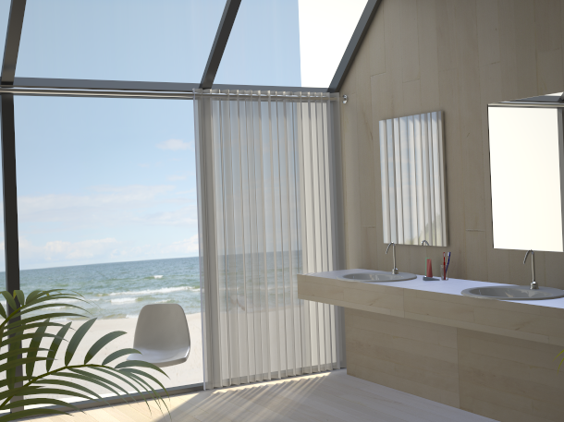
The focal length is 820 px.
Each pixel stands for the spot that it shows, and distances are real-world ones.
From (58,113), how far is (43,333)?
562 inches

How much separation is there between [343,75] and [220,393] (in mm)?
2499

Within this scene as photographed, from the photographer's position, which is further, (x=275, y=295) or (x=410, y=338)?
(x=275, y=295)

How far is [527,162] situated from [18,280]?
3.16m

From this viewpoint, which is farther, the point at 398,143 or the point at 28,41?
the point at 28,41

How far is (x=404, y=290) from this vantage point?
4855mm

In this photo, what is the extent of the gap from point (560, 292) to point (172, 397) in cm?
265

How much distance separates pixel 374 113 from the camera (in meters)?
5.90

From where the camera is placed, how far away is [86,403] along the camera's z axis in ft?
17.4

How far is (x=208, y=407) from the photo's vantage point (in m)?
5.27

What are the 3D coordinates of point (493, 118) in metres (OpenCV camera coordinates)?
(1.26, -0.55, 4.91)

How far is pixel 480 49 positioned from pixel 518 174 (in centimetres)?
81

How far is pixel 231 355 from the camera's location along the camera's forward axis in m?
5.78

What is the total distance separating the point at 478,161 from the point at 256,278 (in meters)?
1.77

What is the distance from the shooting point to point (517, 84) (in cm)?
473

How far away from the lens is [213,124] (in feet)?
18.7

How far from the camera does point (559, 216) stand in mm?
4521

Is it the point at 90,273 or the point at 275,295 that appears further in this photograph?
the point at 90,273

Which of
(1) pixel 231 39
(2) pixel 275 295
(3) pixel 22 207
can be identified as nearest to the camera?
(2) pixel 275 295

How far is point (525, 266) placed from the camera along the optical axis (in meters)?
4.74

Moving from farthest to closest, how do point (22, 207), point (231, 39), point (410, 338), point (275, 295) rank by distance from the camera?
point (231, 39) > point (22, 207) > point (275, 295) > point (410, 338)

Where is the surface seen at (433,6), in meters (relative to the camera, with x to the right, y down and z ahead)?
(0.98, -1.33, 5.32)

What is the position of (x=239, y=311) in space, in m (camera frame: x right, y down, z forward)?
(-0.30, 0.71, 5.79)
